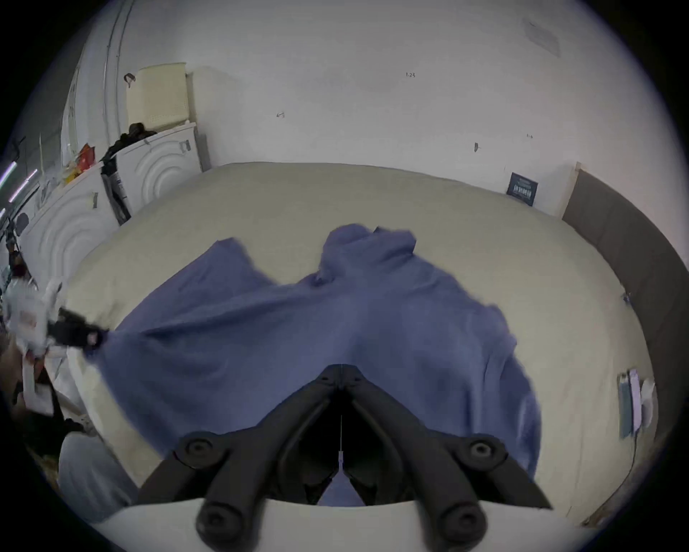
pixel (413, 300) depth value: 25 cm
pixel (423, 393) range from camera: 17 cm
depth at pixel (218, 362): 18 cm
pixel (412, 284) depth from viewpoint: 27 cm
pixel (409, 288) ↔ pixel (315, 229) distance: 22 cm
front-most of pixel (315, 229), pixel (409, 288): pixel (409, 288)
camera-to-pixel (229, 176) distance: 77 cm
